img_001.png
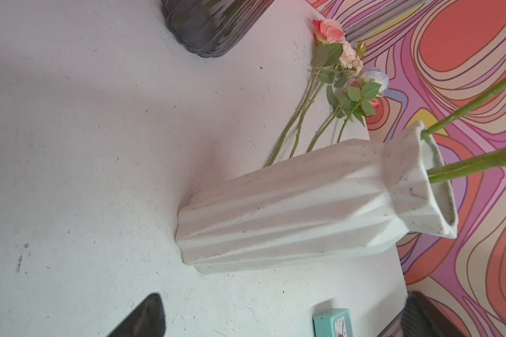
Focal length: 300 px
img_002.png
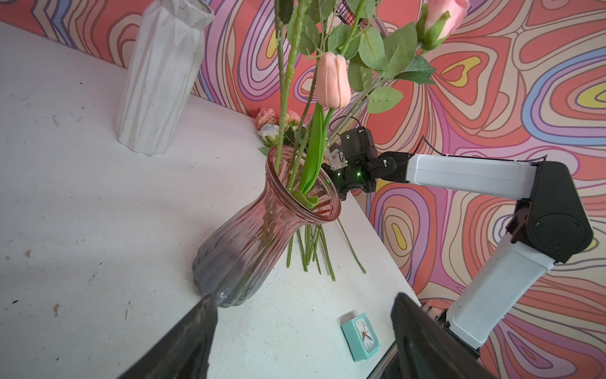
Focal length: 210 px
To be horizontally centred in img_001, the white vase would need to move left.
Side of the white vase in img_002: left.
